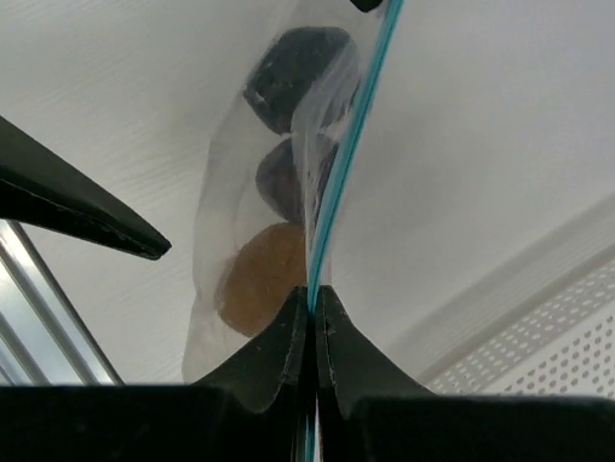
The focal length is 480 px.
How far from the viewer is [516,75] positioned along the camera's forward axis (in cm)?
36.4

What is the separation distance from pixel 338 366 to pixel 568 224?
371 mm

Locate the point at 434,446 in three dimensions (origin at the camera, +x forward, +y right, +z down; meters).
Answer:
(0.031, 0.008, 0.014)

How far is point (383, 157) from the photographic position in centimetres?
36.0

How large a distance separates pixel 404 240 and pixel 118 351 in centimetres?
23.4

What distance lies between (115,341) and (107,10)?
23.4 centimetres

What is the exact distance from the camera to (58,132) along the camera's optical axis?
0.332 metres

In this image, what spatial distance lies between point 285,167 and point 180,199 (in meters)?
0.079

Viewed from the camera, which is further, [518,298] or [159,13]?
[518,298]

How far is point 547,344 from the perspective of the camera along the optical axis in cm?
30.8

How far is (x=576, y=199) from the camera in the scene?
0.385 metres

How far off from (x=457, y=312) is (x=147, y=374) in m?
0.249

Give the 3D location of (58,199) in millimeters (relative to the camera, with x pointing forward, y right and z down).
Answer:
(98, -51, -6)

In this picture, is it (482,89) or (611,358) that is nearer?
(482,89)

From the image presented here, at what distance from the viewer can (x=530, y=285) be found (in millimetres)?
391

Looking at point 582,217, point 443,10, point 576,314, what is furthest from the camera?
point 582,217

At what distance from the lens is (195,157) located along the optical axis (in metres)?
0.345

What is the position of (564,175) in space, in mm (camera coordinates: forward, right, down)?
(380, 211, -46)

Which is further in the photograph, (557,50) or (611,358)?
(611,358)

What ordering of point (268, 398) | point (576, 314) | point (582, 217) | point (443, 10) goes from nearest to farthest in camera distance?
1. point (268, 398)
2. point (576, 314)
3. point (443, 10)
4. point (582, 217)

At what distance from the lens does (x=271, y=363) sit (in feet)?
0.284

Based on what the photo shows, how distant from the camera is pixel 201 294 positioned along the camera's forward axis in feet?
1.179

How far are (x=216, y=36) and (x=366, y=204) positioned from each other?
0.162 meters
